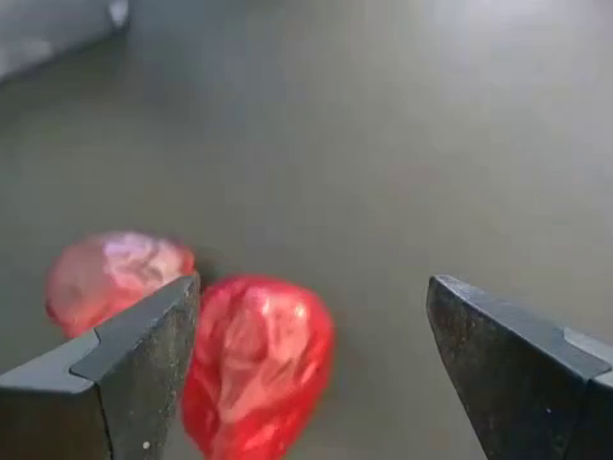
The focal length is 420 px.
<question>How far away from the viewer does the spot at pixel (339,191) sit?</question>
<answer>about 10.8 inches</answer>
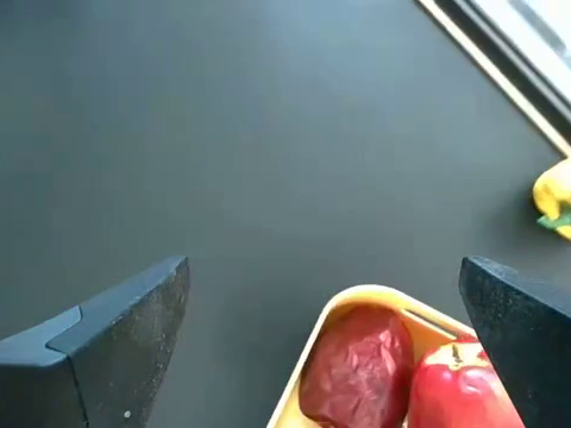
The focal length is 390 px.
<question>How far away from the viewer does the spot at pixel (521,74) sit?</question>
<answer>about 14.2 inches</answer>
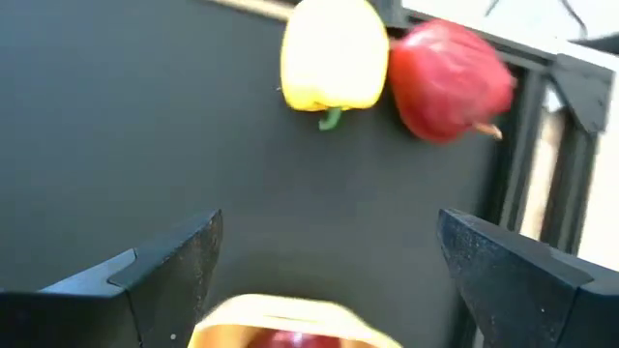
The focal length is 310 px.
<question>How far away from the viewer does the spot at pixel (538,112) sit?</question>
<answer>about 11.0 inches</answer>
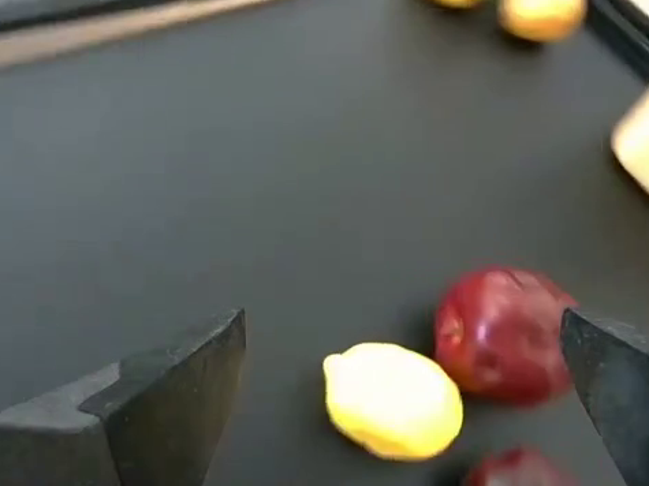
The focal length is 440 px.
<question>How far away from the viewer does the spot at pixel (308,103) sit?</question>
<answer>about 12.7 inches</answer>
